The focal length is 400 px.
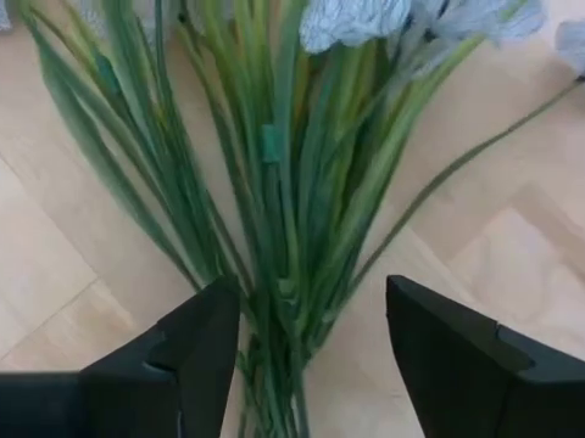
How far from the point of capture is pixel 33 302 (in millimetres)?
130

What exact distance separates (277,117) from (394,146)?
0.038 meters

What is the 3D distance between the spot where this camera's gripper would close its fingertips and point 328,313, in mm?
22

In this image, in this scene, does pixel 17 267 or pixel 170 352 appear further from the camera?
pixel 17 267

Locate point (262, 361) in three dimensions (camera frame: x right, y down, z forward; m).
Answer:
(-0.010, 0.046, 0.124)

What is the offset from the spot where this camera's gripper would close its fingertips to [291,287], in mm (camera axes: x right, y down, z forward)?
(-6, 2, 8)

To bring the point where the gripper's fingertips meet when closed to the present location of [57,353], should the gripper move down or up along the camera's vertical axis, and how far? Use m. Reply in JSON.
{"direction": "down", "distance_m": 0.026}

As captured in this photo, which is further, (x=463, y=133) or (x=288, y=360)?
(x=463, y=133)

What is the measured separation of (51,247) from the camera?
5.23 inches

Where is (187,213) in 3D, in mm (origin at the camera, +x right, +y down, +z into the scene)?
(-33, -2, 122)

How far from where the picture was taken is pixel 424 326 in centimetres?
8.3

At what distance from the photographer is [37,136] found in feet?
0.456

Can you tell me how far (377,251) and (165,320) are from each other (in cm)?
8.7

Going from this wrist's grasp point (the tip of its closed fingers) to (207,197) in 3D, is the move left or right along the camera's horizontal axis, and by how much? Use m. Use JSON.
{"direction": "left", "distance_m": 0.036}

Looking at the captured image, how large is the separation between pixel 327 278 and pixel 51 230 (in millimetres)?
97

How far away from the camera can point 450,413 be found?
0.074m

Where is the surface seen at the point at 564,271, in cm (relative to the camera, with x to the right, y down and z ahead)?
(9.9, 1.9, 14.5)

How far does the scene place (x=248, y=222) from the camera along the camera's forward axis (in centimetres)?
12.4

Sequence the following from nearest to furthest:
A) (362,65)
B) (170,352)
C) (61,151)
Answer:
1. (170,352)
2. (362,65)
3. (61,151)

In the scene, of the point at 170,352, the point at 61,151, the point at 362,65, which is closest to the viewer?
the point at 170,352

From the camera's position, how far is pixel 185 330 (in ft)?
0.228

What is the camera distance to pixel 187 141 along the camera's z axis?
5.01 inches

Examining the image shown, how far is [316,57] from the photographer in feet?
0.383

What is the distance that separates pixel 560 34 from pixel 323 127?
0.119 metres

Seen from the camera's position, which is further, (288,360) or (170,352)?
(288,360)

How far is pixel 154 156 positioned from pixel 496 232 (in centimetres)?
12.3

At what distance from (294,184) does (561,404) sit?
8.1cm
